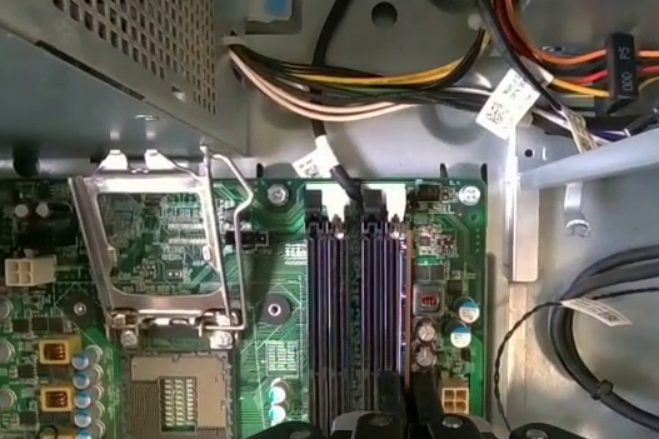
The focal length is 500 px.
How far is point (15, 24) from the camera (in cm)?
6.6
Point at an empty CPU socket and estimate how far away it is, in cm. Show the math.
Location: (164, 403)
Opposite edges: (130, 405), (226, 405)
Apparent size = 226 − 130 = 96 px
Actual size ≈ 3.8 cm
Distance from the camera = focal length × actual size ÷ apparent size = 500 × 3.8 ÷ 96 = 19.8 cm
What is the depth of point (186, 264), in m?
0.187
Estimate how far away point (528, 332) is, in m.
0.204
